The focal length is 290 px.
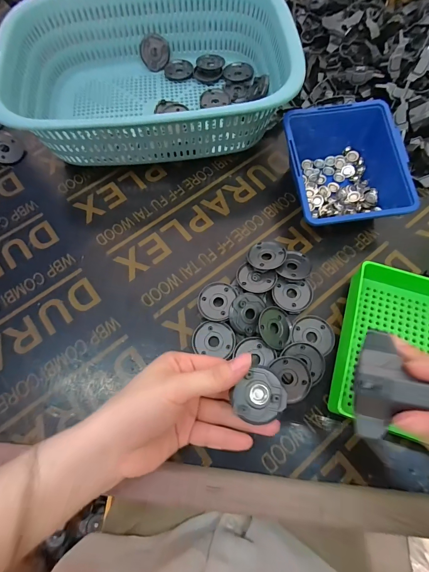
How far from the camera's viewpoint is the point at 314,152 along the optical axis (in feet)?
1.273

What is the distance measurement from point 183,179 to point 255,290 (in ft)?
0.593

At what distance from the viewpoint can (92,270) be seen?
0.337 meters

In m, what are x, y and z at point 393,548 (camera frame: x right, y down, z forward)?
(0.512, 0.754, 0.844)

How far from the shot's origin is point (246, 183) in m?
0.378

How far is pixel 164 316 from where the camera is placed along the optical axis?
314 millimetres

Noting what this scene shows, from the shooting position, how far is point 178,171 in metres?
0.386

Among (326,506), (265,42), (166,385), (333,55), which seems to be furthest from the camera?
(333,55)

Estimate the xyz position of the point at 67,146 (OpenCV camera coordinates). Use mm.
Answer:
(-172, -163, 345)

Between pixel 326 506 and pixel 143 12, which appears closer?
pixel 326 506

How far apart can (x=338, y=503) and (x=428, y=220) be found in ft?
1.051

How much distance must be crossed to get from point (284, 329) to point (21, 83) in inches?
16.65

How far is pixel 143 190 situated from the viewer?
1.236 ft

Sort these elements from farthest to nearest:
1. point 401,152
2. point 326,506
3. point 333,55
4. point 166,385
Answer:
point 333,55 → point 401,152 → point 326,506 → point 166,385

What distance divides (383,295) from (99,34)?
503 millimetres

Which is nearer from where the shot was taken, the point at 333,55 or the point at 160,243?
the point at 160,243

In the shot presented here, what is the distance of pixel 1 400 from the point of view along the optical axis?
0.284m

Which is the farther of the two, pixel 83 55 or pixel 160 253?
pixel 83 55

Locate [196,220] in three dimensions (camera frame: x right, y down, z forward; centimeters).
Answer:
(-2.2, -7.9, 35.8)

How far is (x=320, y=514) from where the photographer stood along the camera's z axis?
24.5cm

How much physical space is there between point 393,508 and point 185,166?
411 mm

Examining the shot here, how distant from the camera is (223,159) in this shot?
0.393m

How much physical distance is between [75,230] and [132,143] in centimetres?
12.2
